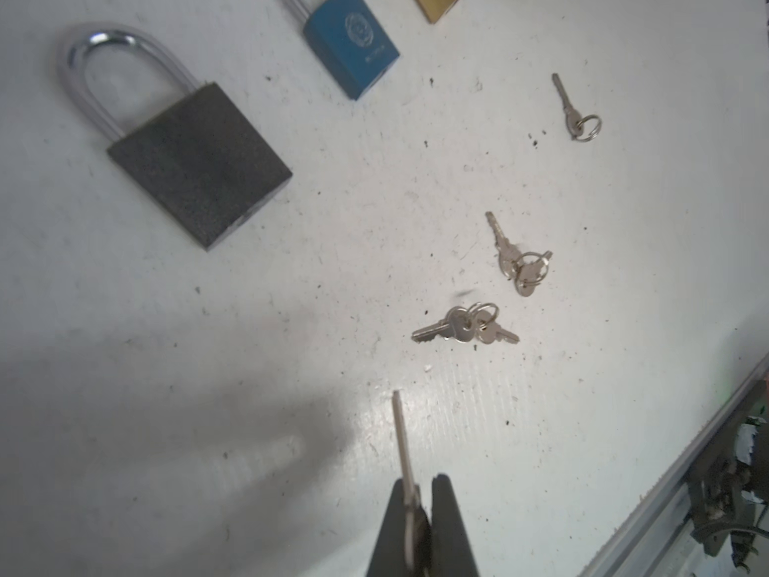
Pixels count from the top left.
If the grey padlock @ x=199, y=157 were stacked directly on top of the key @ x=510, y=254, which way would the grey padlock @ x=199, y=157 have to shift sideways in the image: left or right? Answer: Right
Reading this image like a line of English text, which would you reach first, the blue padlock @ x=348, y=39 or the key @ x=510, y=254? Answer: The blue padlock
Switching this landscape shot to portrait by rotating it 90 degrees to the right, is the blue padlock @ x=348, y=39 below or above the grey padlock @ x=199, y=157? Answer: Below
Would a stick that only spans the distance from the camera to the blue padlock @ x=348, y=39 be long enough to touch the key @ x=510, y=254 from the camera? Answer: No
